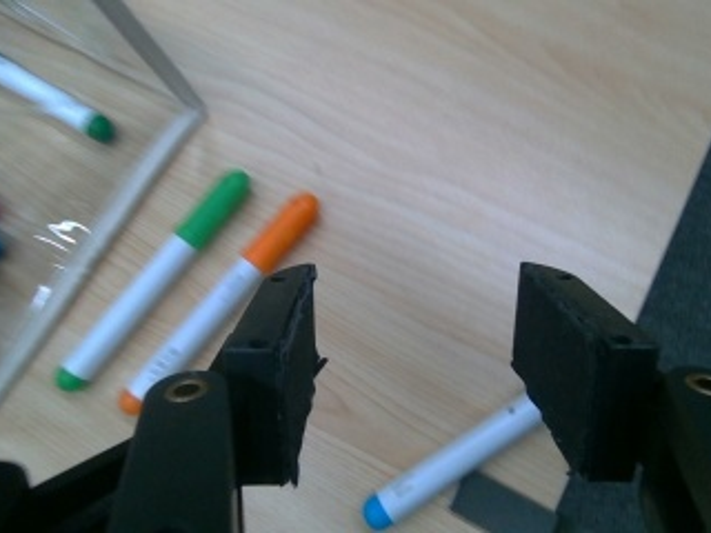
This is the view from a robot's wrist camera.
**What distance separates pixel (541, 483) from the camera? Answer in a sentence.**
In this image, the depth of pixel (541, 483) is roughly 22 centimeters.

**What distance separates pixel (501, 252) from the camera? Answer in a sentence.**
In this image, the depth of pixel (501, 252) is roughly 25 centimeters.

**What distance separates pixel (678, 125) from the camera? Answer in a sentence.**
In this image, the depth of pixel (678, 125) is roughly 26 centimeters.

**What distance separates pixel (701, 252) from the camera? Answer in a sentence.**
In this image, the depth of pixel (701, 252) is roughly 90 centimeters.

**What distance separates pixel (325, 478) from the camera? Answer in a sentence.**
In this image, the depth of pixel (325, 478) is roughly 22 centimeters.

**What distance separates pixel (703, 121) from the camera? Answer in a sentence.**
In this image, the depth of pixel (703, 121) is roughly 26 centimeters.

